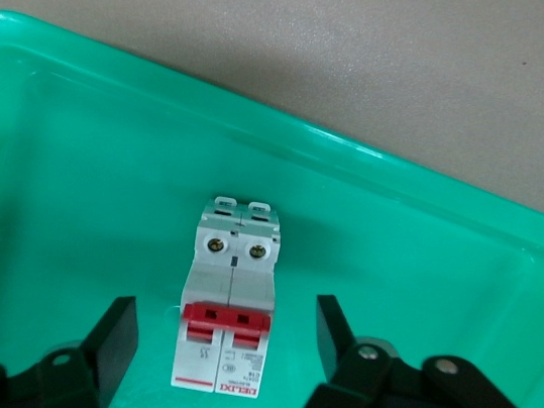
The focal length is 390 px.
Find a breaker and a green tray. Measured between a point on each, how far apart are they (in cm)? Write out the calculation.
Breaker: at (227, 294), depth ≈ 14.7 cm
Green tray: at (80, 156), depth ≈ 19.9 cm
Offset in the image plane ≈ 9.5 cm
Depth offset = 19.9 - 14.7 = 5.2 cm
Straight-line distance = sqrt(offset in the image plane^2 + depth offset^2) = sqrt(9.5^2 + 5.2^2) = 10.8 cm
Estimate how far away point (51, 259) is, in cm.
21.4
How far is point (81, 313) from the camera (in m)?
0.223
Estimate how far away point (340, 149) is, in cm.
16.8
